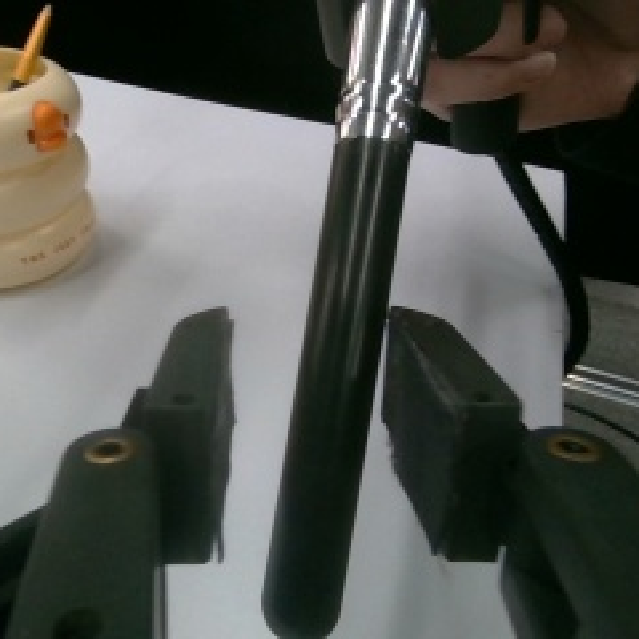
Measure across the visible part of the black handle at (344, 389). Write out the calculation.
True span ≈ 1.2 cm
Edges: (298, 382), (372, 394)
Span in the image = √((372 - 298)² + (394 - 382)²) = 75 px
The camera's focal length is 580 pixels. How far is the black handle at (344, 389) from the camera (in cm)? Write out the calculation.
Depth = focal length × true span / span in the image = 580 × 1.2 / 75 = 9.3 cm
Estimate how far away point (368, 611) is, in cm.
19.0
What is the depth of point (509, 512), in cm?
7.4
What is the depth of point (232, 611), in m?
0.187
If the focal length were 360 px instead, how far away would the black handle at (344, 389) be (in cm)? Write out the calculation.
Depth = focal length × true span / span in the image = 360 × 1.2 / 75 = 5.8 cm
